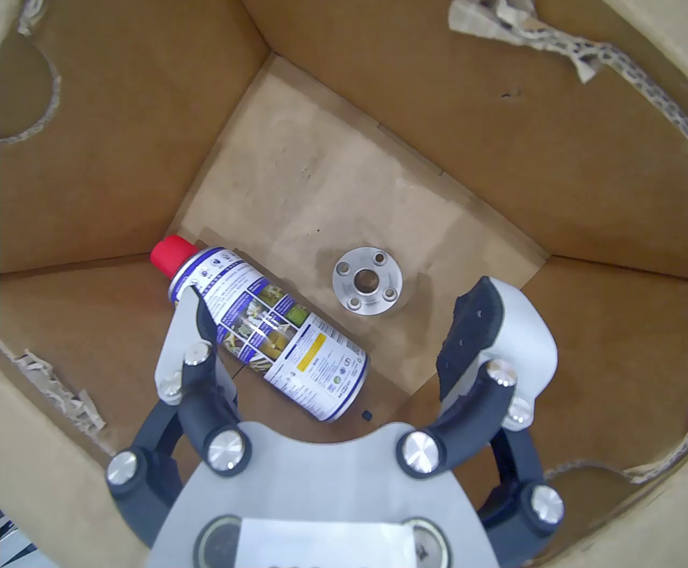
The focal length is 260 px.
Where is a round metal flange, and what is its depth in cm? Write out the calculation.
Location: (366, 277)
Opposite edges: (332, 281), (402, 281)
Apparent span = 402 − 332 = 70 px
Physical span ≈ 5.5 cm
Distance from the camera = focal length × physical span / apparent span = 260 × 5.5 / 70 = 20.4 cm
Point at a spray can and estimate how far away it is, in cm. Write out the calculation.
Location: (297, 352)
Opposite edges: (156, 245), (355, 396)
Apparent span = √((355 − 156)² + (396 − 245)²) = 250 px
Physical span ≈ 19.1 cm
Distance from the camera = focal length × physical span / apparent span = 260 × 19.1 / 250 = 19.9 cm
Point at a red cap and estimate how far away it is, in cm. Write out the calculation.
Location: (173, 251)
Opposite edges: (157, 268), (185, 240)
Apparent span = √((185 − 157)² + (268 − 240)²) = 40 px
Physical span ≈ 3.0 cm
Distance from the camera = focal length × physical span / apparent span = 260 × 3.0 / 40 = 19.5 cm
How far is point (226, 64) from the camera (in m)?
0.18
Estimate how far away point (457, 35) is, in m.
0.08
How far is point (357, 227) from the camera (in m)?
0.22
